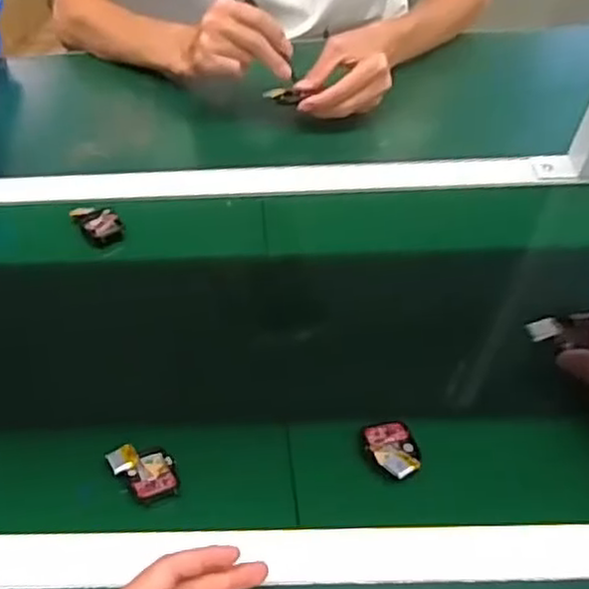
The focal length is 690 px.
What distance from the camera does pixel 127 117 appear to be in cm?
87.9

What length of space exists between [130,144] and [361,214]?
29.2 centimetres

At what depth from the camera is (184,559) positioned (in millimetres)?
384

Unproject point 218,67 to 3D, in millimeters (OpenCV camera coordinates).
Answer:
(-89, -237, 807)

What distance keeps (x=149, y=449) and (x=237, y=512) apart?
8.4 centimetres

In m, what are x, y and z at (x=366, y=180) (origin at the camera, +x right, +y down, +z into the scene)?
(0.072, -0.118, 0.834)

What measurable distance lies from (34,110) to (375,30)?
419 millimetres

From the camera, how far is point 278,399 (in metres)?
1.106

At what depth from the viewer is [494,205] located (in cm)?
89.1

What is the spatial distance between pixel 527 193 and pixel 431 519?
0.478 metres

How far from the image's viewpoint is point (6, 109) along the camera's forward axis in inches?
35.58

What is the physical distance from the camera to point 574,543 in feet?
1.595

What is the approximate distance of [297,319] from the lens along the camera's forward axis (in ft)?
3.594

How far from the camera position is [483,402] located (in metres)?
1.001

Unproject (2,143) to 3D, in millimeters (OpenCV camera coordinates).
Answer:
(-357, -181, 848)

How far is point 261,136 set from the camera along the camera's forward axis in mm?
889
